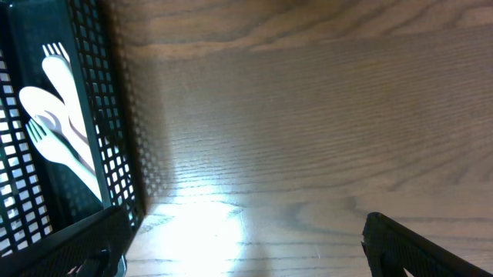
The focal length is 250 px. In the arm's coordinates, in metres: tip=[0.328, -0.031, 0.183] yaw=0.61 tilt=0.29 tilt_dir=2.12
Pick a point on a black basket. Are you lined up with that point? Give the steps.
Black basket: pixel (48, 200)
Going straight down, the gripper lands at: (242, 144)
Gap right in the image ~ -0.223 m
Gap up in the image ~ -0.064 m
Image right, in the arm's axes = (cos(yaw), sin(yaw)) = (cos(0.61), sin(0.61)) = (0.820, 0.573)
Image up, in the arm's axes = (-sin(yaw), cos(yaw)) = (-0.573, 0.820)
Move = gap right * image right + gap up * image up = -0.223 * (0.820, 0.573) + (-0.064) * (-0.573, 0.820) = (-0.146, -0.180) m
Target = tip + move = (0.328, -0.031) + (-0.146, -0.180) = (0.182, -0.211) m
Length of the move = sqrt((-0.146)**2 + (-0.180)**2) = 0.232 m
Lined up (within 0.02 m)? 0.232 >= 0.02, so no
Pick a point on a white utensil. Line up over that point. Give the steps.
White utensil: pixel (51, 148)
Going straight down, the gripper lands at: (242, 144)
Gap right in the image ~ -0.199 m
Gap up in the image ~ 0.000 m
Image right, in the arm's axes = (cos(yaw), sin(yaw)) = (cos(0.61), sin(0.61)) = (0.820, 0.573)
Image up, in the arm's axes = (-sin(yaw), cos(yaw)) = (-0.573, 0.820)
Move = gap right * image right + gap up * image up = -0.199 * (0.820, 0.573) + 0.000 * (-0.573, 0.820) = (-0.163, -0.114) m
Target = tip + move = (0.328, -0.031) + (-0.163, -0.114) = (0.165, -0.145) m
Length of the move = sqrt((-0.163)**2 + (-0.114)**2) = 0.199 m
Lined up to begin with (within 0.02 m)? 0.199 >= 0.02, so no
